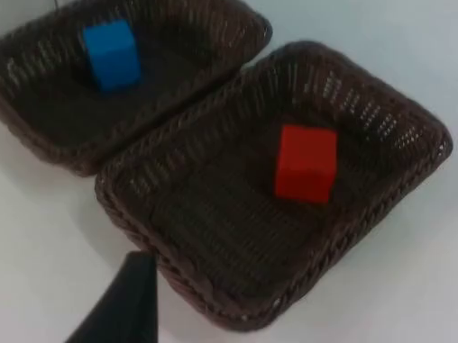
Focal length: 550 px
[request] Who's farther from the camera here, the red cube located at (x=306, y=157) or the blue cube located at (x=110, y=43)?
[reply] The blue cube.
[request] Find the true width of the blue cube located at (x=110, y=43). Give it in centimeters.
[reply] Around 5.0 cm.
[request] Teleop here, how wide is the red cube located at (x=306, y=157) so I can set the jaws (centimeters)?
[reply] Around 5.0 cm.
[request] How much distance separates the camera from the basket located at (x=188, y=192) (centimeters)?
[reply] Around 52.7 cm.
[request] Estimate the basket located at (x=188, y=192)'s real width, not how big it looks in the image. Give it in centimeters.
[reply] Around 19.2 cm.
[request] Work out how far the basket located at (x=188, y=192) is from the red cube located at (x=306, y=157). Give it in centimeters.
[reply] Around 11.5 cm.
